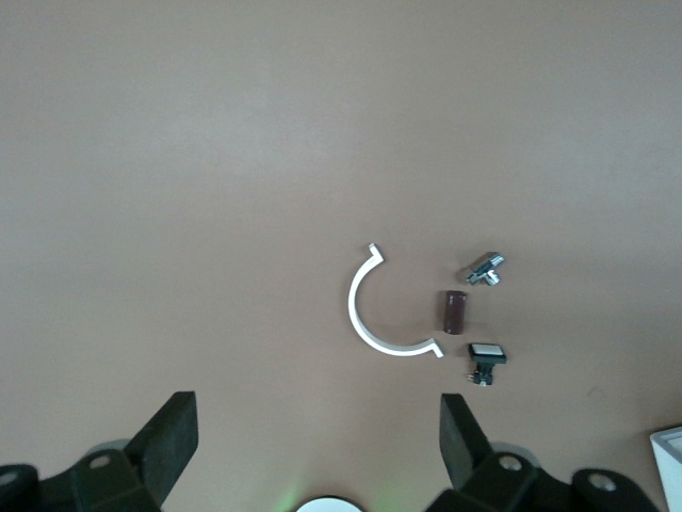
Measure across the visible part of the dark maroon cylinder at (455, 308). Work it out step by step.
Real span: about 6.4 cm
Opposite edges: (452, 334), (457, 292)
Span in pixels = sqrt((457 - 452)^2 + (334 - 292)^2) = 42 px
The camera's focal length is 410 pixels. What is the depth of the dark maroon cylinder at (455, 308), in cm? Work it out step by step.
Distance = focal length * real span / span in pixels = 410 * 6.4 / 42 = 62.5 cm
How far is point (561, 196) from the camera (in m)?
0.59
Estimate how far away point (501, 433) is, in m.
0.66
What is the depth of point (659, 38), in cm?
54.5
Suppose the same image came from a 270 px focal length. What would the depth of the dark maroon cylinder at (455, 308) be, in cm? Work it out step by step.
Distance = focal length * real span / span in pixels = 270 * 6.4 / 42 = 41.1 cm
